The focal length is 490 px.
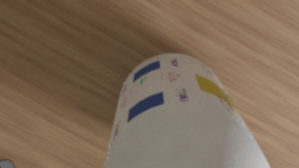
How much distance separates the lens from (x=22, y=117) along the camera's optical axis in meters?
0.308

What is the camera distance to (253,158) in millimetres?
171

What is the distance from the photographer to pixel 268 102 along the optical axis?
306 mm

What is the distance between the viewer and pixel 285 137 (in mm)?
311

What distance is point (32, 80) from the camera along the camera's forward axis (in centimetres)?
30.2

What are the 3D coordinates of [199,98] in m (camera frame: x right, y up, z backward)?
(0.020, -0.006, -0.198)

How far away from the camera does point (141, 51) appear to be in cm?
29.8

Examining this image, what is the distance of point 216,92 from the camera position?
0.733ft

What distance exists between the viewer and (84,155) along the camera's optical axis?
31.4 cm

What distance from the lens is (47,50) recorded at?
0.298 meters
